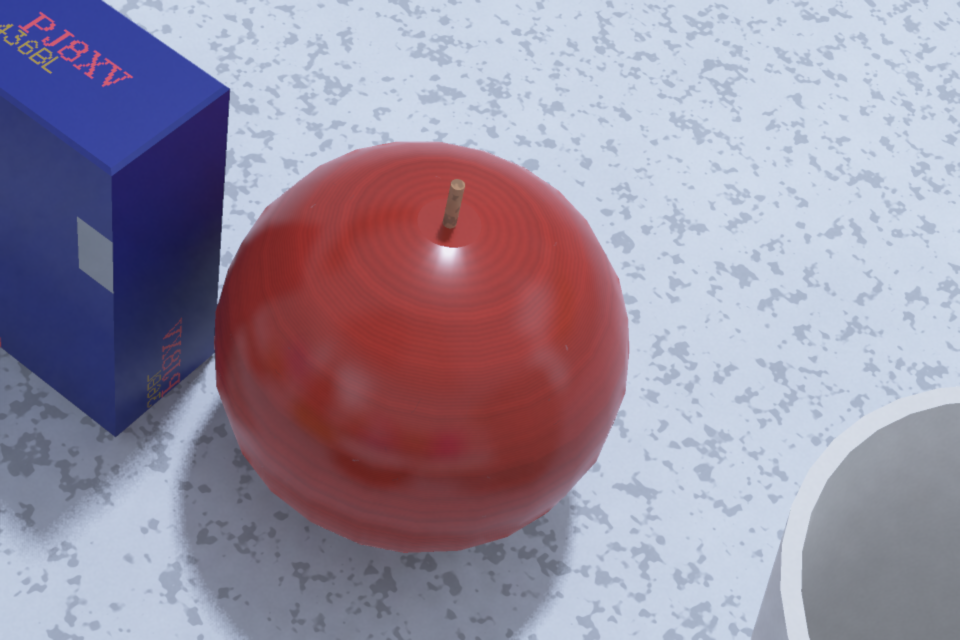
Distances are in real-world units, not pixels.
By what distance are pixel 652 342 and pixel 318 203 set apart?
0.11 meters

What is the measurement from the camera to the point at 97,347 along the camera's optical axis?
332 millimetres

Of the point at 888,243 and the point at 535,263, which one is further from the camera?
the point at 888,243

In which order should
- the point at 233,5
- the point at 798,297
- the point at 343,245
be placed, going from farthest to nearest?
the point at 233,5, the point at 798,297, the point at 343,245

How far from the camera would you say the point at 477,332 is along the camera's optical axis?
29.6cm

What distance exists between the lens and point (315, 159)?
407 millimetres

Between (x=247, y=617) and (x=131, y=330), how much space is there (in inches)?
2.35

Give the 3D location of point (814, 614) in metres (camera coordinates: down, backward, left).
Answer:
(0.051, -0.299, -0.058)

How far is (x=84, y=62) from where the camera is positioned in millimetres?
303

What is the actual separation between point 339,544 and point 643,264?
4.16 inches

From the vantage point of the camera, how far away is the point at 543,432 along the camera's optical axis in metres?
0.30

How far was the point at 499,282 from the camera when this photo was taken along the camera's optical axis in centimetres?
30.0

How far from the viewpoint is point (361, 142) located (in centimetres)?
41.3

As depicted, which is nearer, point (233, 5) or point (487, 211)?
point (487, 211)

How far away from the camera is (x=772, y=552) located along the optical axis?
36.1 cm

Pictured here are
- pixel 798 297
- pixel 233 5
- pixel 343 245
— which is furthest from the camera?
pixel 233 5

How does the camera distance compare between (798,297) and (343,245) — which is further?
(798,297)

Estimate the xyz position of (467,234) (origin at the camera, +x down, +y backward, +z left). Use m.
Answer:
(-0.015, -0.303, 0.002)

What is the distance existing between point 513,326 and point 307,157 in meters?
0.12

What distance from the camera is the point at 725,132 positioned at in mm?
435

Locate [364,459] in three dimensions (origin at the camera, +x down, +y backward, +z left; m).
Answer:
(0.024, -0.299, 0.020)

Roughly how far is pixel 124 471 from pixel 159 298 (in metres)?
0.04
